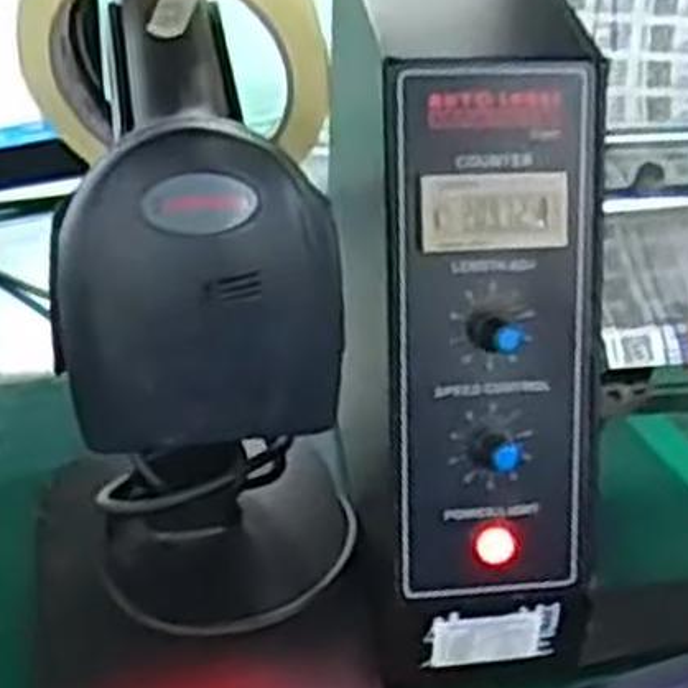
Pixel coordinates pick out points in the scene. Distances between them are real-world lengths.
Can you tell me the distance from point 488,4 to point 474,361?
0.170 metres

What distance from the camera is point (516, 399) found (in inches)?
16.36

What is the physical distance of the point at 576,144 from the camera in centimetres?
39.9

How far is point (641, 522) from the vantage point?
1.857ft

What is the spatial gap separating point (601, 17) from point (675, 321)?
13.3 cm

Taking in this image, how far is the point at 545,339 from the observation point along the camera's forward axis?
0.413 metres

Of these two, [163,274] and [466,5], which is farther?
[466,5]

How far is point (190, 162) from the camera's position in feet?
0.962

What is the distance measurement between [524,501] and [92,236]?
19.7cm

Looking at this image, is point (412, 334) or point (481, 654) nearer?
point (412, 334)

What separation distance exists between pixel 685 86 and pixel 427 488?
0.202 metres

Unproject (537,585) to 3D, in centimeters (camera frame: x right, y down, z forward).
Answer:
(6.8, 8.5, 43.5)

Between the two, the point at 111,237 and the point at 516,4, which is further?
the point at 516,4

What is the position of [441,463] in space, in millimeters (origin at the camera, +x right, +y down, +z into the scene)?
(33, 40, 418)

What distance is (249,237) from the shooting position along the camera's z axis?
29.6cm

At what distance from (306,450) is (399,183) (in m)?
0.171

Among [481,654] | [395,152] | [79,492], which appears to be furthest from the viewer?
[79,492]

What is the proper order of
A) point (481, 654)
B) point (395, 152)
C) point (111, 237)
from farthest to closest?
point (481, 654), point (395, 152), point (111, 237)

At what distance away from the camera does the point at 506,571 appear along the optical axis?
43.0cm

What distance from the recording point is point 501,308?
1.340ft

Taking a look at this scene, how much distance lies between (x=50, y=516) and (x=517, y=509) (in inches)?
7.35

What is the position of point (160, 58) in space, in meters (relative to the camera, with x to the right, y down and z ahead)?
(-0.051, -0.080, 0.357)

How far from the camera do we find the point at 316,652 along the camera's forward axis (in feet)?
1.514
